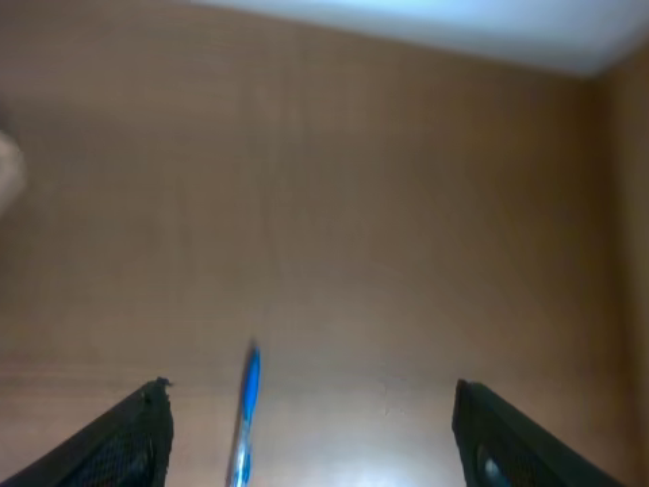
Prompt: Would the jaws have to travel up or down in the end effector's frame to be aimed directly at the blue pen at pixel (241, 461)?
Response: The gripper should go down.

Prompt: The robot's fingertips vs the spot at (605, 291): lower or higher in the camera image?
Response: The robot's fingertips are lower in the camera image.

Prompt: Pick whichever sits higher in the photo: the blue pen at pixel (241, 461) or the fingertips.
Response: In the photo, the fingertips appear higher than the blue pen at pixel (241, 461).

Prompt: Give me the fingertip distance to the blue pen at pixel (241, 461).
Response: It's 345 mm.

